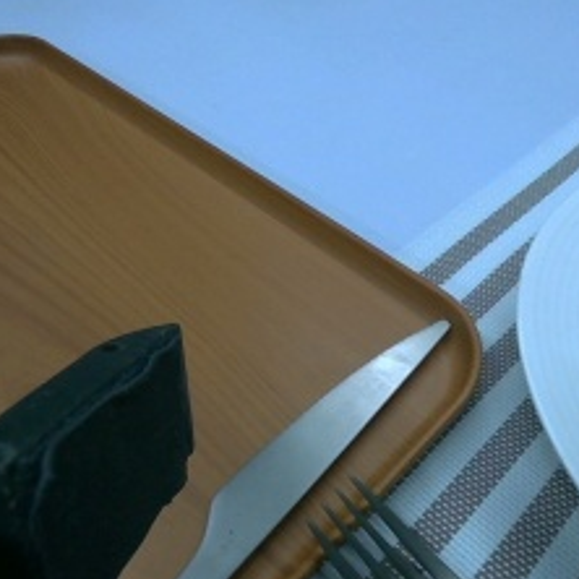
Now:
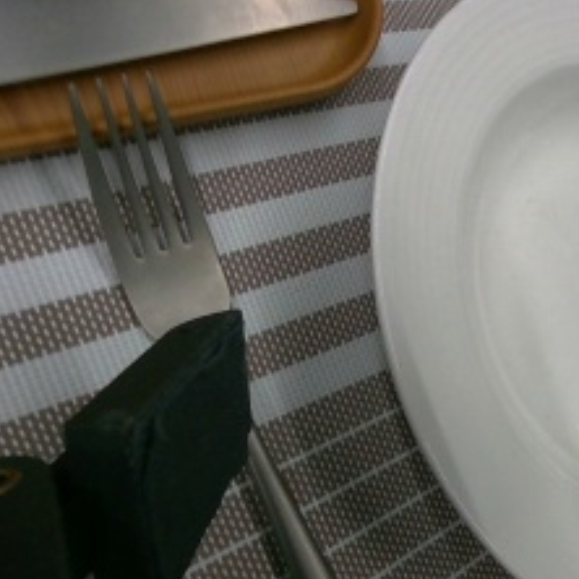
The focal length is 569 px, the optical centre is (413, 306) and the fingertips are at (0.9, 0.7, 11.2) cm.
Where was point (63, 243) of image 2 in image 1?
out of view
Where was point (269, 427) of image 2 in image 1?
out of view
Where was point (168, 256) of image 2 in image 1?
out of view
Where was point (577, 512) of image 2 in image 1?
out of view
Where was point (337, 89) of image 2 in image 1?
[476, 390]
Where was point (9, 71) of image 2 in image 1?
[258, 534]
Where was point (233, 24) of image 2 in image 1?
[377, 395]
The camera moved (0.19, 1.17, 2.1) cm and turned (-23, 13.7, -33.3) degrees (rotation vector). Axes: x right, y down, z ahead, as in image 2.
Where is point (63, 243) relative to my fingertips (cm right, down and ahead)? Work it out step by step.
In image 1: out of view, so can't triangulate
Estimated depth ≈ 13.3 cm
Right of the camera = (x - centre x) · depth / focal length = (63 - 413) · 13.3 / 569 = -8.2 cm
Down from the camera = (y - centre y) · depth / focal length = (243 - 306) · 13.3 / 569 = -1.5 cm
Offset = (right, down, depth) - fingertips = (-8.2, -1.5, 13.3) - (0.9, 0.7, 11.2) = (-9.1, -2.2, 2.1) cm
Between the fingers? no
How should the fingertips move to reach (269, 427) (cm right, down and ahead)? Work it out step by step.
In image 1: out of view, so can't triangulate
Estimated depth ≈ 14.7 cm
Right of the camera = (x - centre x) · depth / focal length = (269 - 413) · 14.7 / 569 = -3.7 cm
Down from the camera = (y - centre y) · depth / focal length = (427 - 306) · 14.7 / 569 = 3.1 cm
Offset = (right, down, depth) - fingertips = (-3.7, 3.1, 14.7) - (0.9, 0.7, 11.2) = (-4.6, 2.4, 3.5) cm
Between the fingers? no
